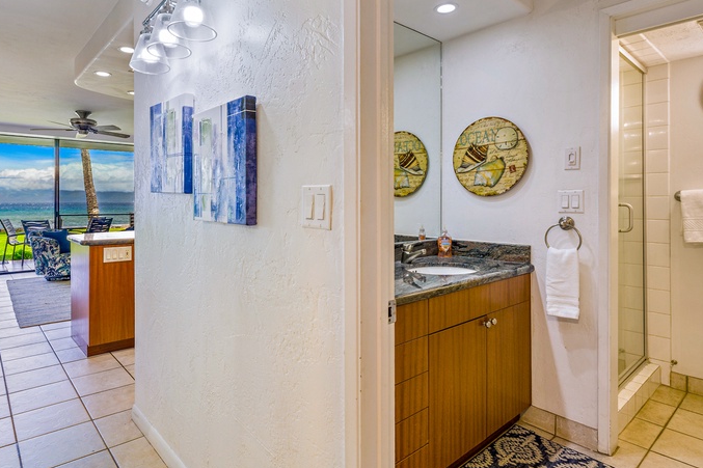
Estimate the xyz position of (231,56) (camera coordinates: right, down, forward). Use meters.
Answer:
(-0.45, -0.66, 1.42)

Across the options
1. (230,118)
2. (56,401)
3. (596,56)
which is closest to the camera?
(230,118)

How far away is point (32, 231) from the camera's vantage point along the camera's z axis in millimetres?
6339

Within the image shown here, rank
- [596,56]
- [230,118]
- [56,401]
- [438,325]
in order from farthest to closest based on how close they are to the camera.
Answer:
[56,401] > [596,56] > [438,325] > [230,118]

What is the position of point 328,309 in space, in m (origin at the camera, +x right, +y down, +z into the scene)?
(-0.07, 0.20, 1.09)

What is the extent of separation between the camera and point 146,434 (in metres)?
2.13

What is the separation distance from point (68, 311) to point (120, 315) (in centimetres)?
160

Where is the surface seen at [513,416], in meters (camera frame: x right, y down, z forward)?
(0.83, 0.94, 2.27)

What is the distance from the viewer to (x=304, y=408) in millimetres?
1176

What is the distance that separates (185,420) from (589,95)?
7.98 ft

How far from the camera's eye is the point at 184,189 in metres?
1.69

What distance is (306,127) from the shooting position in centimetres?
112

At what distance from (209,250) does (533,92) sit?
190 centimetres

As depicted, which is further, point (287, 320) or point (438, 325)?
point (438, 325)

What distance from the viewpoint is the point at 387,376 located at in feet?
3.49

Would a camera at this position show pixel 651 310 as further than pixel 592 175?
Yes

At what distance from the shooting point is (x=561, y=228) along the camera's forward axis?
2.23 metres

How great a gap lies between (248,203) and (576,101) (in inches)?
70.0

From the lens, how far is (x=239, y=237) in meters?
1.41

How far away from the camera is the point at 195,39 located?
1456mm

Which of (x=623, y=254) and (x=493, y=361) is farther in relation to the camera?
(x=623, y=254)

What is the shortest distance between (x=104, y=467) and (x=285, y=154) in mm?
1766

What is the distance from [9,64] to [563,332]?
5.01 meters
